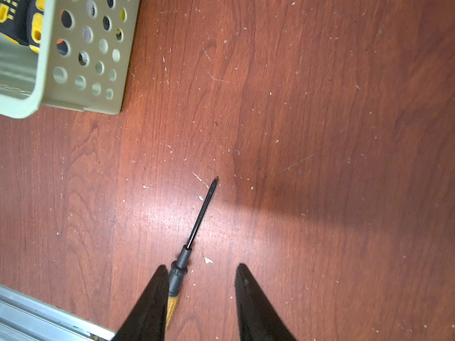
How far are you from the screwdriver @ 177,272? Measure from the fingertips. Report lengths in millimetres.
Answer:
Approximately 96 millimeters.
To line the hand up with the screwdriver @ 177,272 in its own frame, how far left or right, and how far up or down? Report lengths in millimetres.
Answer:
Left: 22 millimeters, down: 75 millimeters.
